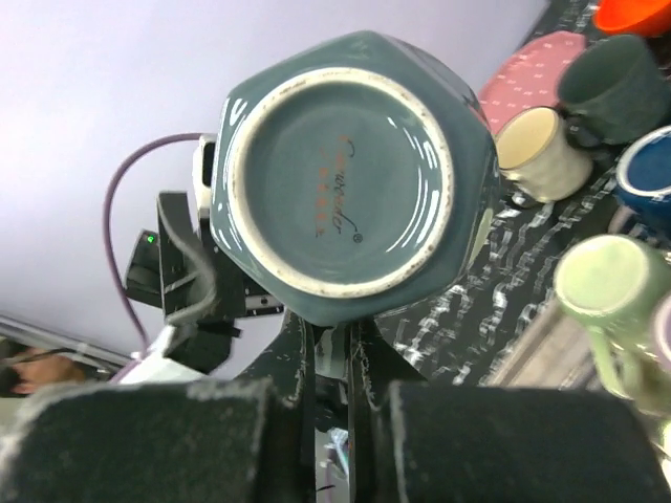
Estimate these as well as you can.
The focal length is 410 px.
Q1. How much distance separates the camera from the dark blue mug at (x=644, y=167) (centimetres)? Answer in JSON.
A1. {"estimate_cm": 35.0}

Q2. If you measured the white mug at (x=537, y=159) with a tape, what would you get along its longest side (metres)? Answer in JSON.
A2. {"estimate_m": 0.117}

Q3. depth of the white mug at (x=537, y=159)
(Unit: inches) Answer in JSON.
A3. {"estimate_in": 18.2}

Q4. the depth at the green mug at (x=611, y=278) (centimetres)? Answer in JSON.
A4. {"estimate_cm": 32.3}

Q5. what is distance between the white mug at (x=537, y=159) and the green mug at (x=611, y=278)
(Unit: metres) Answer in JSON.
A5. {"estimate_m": 0.187}

